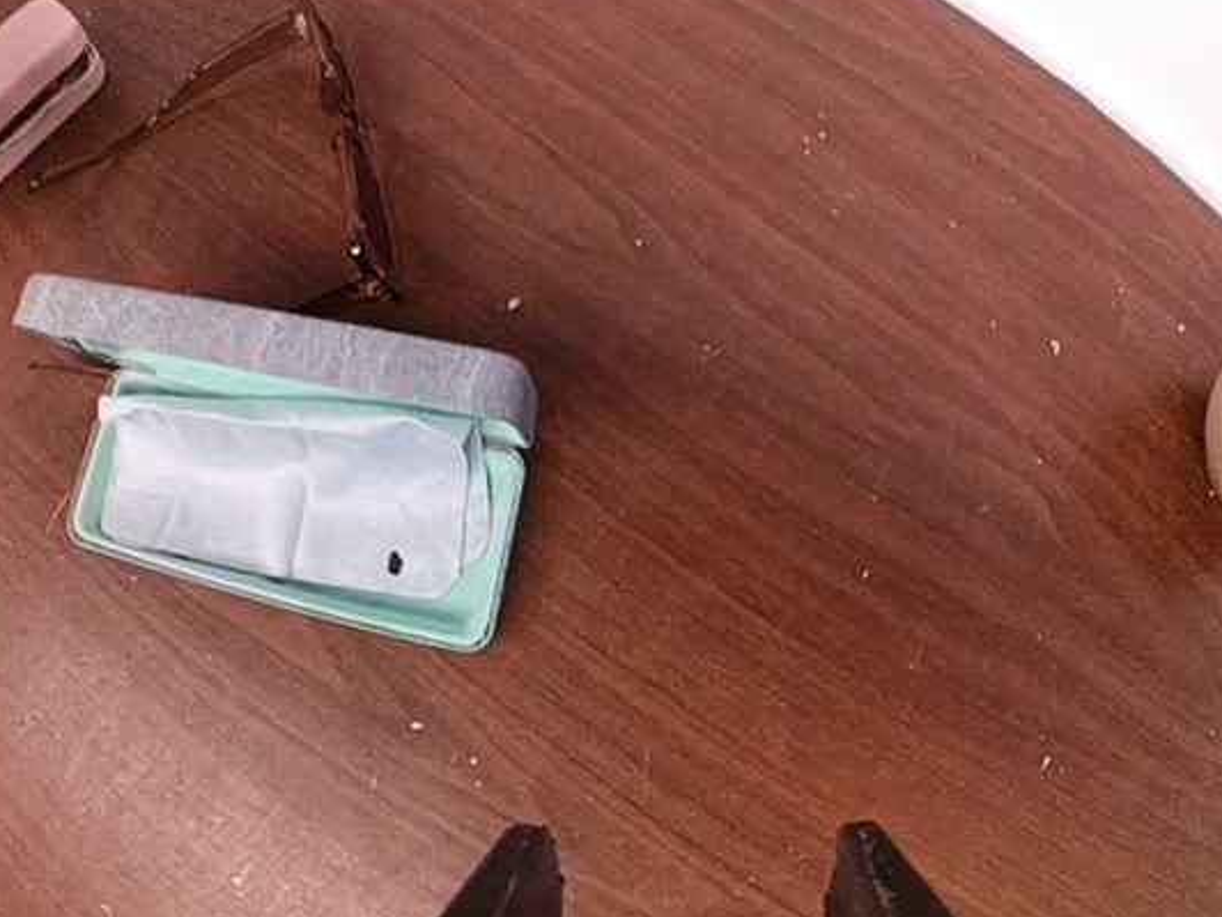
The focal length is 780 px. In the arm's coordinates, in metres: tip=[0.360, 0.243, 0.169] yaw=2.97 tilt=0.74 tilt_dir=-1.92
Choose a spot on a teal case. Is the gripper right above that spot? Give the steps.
Teal case: pixel (173, 345)
Where the gripper would land: (619, 757)
Error right in the picture ≈ -0.124 m
Error up in the picture ≈ 0.101 m
Picture right, in the arm's axes = (cos(yaw), sin(yaw)) = (cos(2.97), sin(2.97)) = (-0.985, 0.171)
Picture up, in the arm's axes = (-sin(yaw), cos(yaw)) = (-0.171, -0.985)
Move = error right × picture right + error up × picture up = -0.124 × (-0.985, 0.171) + 0.101 × (-0.171, -0.985) = (0.105, -0.121) m
Target = tip + move = (0.360, 0.243) + (0.105, -0.121) = (0.465, 0.122) m
Length of the move = √(0.105² + (-0.121)²) = 0.160 m
Lined up (within 0.02 m)? 0.160 ≥ 0.02, so no
